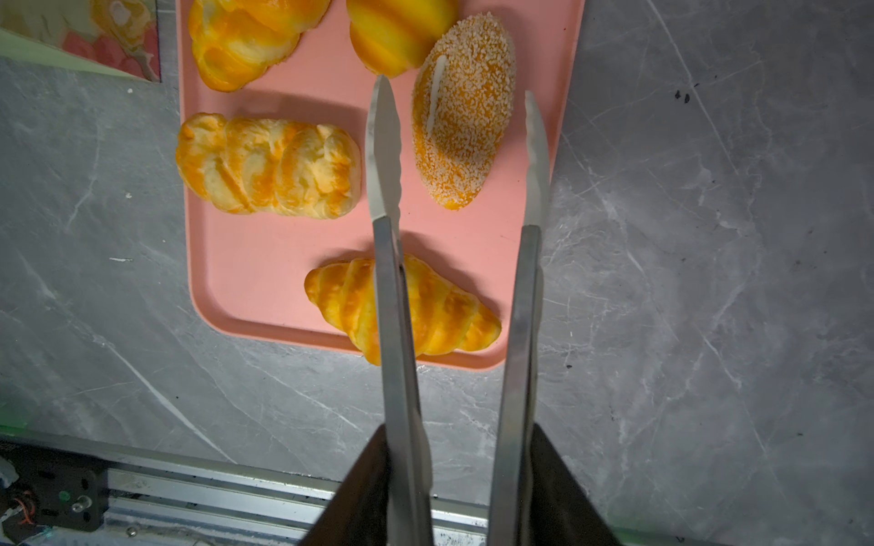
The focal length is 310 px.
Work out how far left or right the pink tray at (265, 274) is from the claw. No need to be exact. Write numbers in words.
one hundred fifty-six millimetres left
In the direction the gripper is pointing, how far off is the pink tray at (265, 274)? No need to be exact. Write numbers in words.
one hundred sixty-one millimetres
